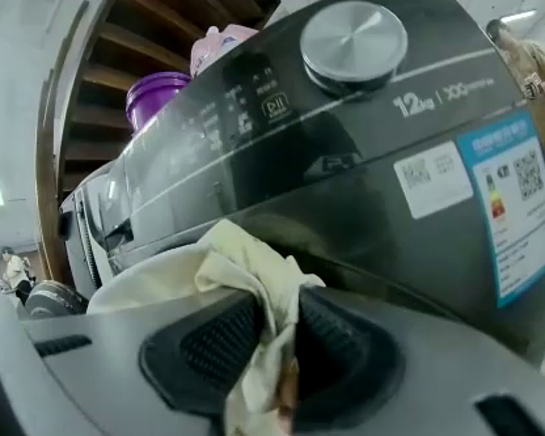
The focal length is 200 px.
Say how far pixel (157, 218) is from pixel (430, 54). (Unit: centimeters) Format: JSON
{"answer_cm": 25.4}
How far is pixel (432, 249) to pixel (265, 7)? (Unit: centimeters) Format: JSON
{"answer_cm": 223.8}
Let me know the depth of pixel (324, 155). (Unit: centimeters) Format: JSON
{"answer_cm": 10.6}
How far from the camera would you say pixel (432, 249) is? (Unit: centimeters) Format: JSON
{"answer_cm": 8.7}
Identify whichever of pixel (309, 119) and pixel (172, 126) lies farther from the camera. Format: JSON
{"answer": "pixel (172, 126)"}
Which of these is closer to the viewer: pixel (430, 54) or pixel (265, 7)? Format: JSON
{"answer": "pixel (430, 54)"}
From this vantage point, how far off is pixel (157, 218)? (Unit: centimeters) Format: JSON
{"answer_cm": 18.8}
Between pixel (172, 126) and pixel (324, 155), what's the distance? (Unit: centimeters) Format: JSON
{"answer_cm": 14.8}
